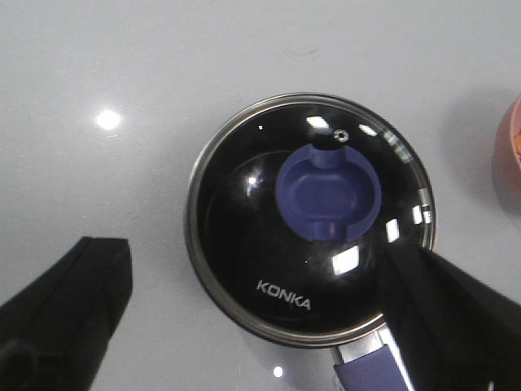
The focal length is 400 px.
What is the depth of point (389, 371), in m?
0.256
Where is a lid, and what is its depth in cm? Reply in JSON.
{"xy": [299, 162], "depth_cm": 23.3}
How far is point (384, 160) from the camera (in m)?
0.300
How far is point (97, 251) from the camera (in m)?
0.099
